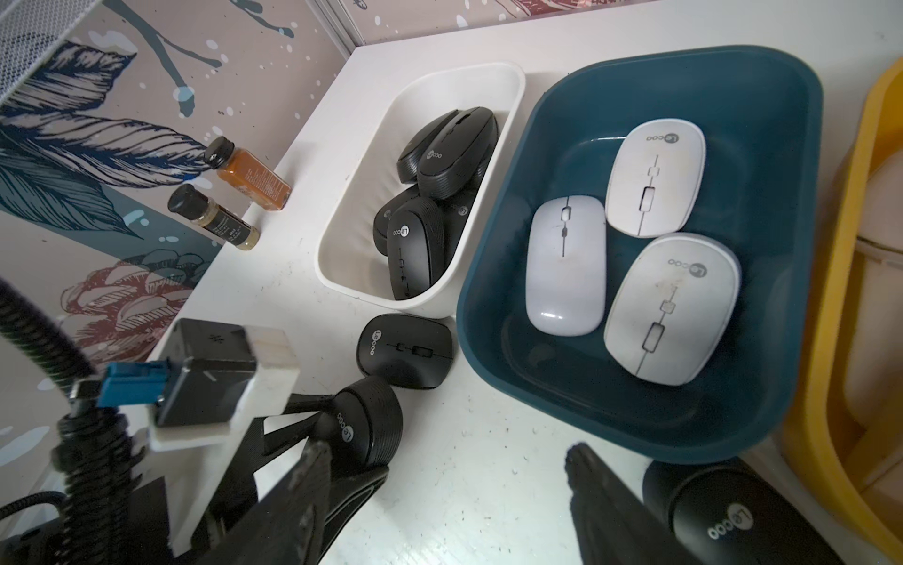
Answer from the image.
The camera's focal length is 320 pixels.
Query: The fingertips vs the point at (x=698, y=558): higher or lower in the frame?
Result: Higher
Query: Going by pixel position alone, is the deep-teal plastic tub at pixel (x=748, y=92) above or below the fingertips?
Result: Above
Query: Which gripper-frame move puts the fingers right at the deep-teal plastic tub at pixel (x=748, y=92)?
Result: 192 millimeters right, 97 millimeters up, 172 millimeters forward
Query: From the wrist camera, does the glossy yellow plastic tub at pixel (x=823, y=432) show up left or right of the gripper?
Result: Right
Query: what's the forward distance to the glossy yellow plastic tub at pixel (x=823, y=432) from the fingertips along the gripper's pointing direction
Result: 24 millimeters
